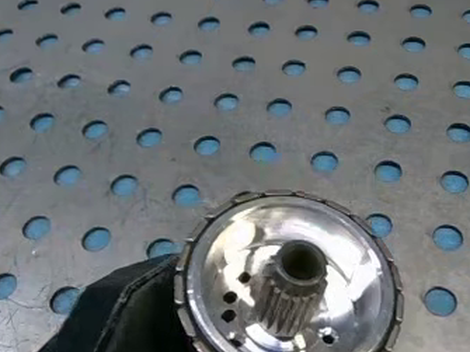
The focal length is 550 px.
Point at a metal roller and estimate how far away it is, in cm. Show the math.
Location: (291, 305)
Endpoints: (191, 341), (394, 269)
Span in the image = √((394 - 191)² + (341 - 269)²) = 215 px
True span ≈ 3.5 cm
Distance = focal length · true span / span in the image = 550 · 3.5 / 215 = 9.0 cm
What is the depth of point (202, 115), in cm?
14.0
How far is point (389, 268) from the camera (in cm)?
9.1
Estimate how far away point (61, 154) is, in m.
0.134
